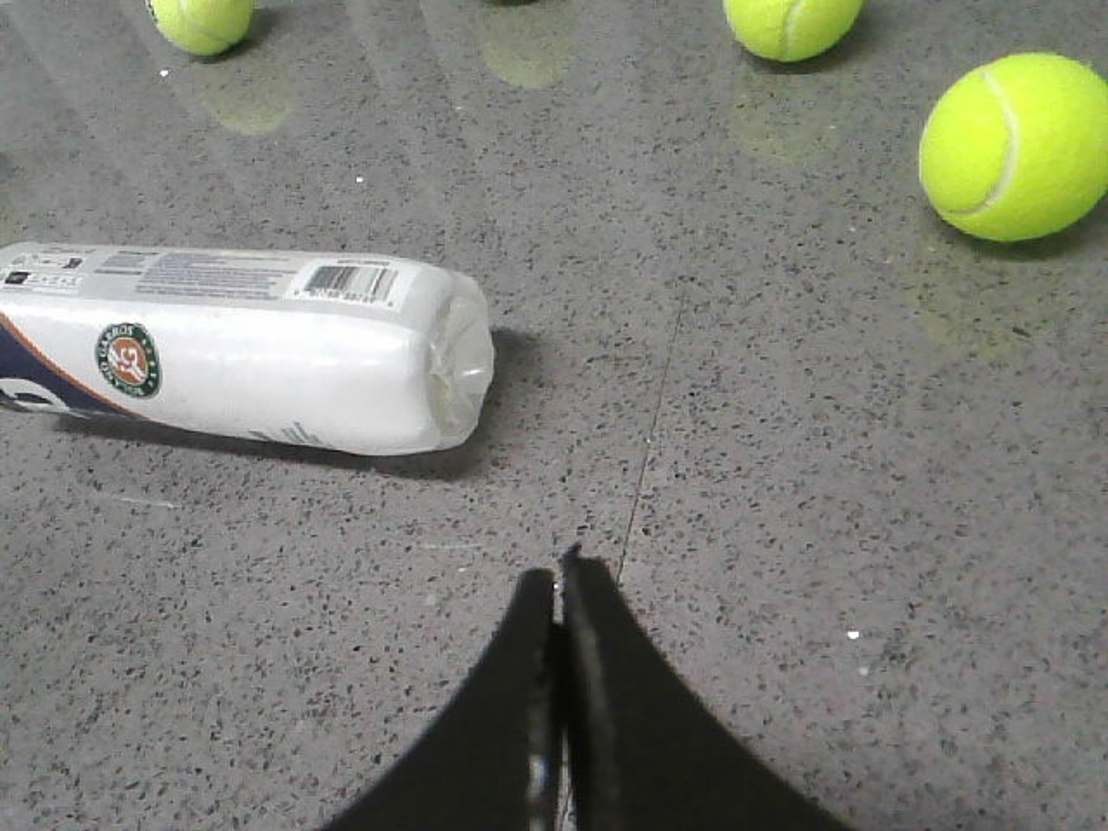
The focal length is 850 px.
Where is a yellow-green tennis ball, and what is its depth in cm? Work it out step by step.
Position in the image: (1013, 146)
Opposite edges: (1013, 56), (1013, 239)
Size in the image = 239 − 56 = 183 px
Real size ≈ 6.4 cm
Distance from the camera = focal length × real size / size in the image = 850 × 6.4 / 183 = 29.7 cm
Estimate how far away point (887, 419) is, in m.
0.290
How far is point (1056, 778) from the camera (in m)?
0.211
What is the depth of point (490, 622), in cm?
27.3
